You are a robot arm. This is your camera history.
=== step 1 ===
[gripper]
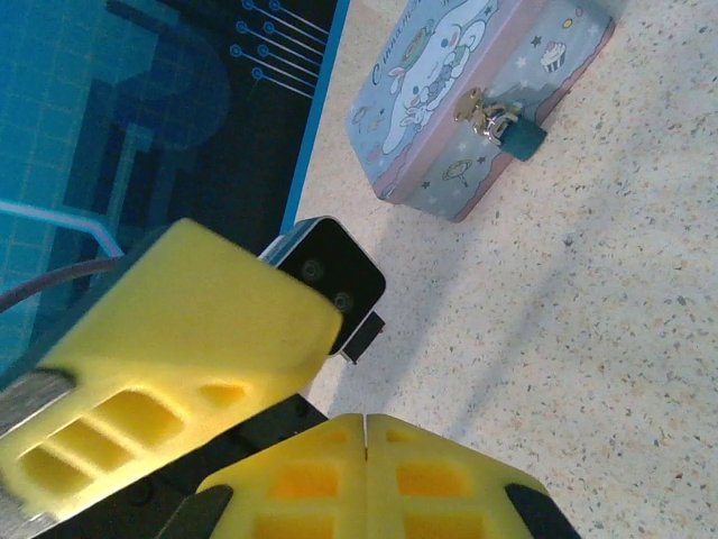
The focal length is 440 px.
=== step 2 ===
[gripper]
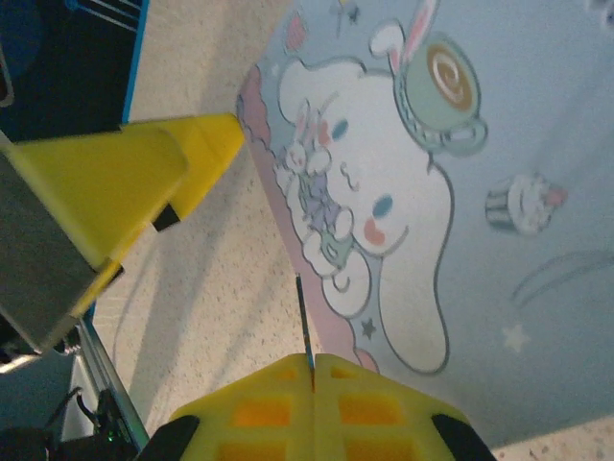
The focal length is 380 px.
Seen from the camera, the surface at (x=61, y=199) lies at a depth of 3.6 inches.
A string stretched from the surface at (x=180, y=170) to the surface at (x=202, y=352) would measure 10.6 inches.
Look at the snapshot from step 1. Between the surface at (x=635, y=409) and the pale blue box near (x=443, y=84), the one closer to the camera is the surface at (x=635, y=409).
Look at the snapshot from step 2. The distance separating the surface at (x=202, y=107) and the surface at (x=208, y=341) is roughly 9.3 inches.
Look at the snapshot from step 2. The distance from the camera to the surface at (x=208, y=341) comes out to 13.1 inches.
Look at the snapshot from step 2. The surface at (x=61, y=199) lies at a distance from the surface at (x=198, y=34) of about 15.8 inches.
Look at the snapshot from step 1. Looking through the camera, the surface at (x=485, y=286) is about 12.5 inches away.
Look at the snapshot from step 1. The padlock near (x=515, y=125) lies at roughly 11.4 inches from the camera.
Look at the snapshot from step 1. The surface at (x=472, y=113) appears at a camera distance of 11.1 inches.
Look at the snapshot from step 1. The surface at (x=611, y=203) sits 9.8 inches from the camera.
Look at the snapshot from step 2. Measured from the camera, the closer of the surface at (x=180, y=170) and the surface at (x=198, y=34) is the surface at (x=180, y=170).
